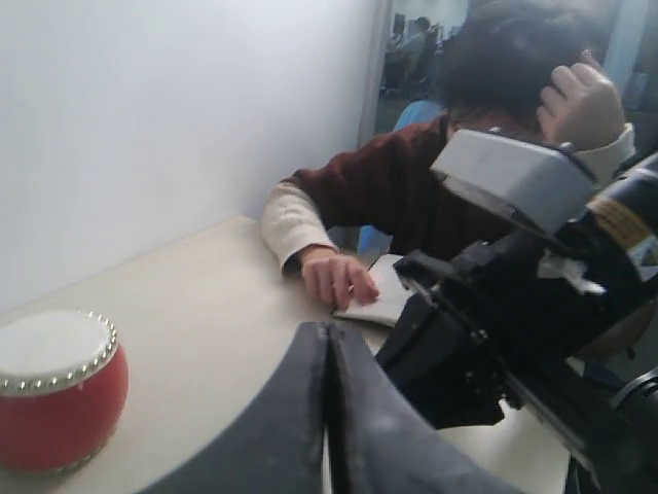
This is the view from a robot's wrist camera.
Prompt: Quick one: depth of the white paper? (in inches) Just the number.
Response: 30

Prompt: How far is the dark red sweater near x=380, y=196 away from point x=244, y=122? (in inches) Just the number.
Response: 13

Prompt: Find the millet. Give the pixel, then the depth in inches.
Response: not in the image

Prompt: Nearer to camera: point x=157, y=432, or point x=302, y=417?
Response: point x=302, y=417

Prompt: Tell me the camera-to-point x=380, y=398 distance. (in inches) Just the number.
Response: 3

